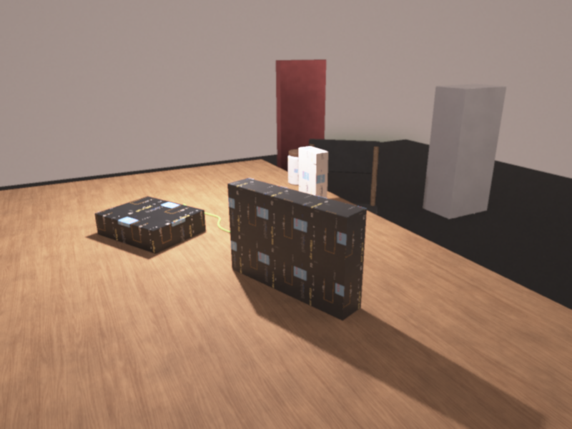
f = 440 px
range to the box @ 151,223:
1.058 m
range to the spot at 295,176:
1.541 m
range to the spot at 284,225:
0.809 m
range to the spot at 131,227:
1.057 m
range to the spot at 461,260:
0.992 m
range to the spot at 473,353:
0.687 m
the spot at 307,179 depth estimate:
1.306 m
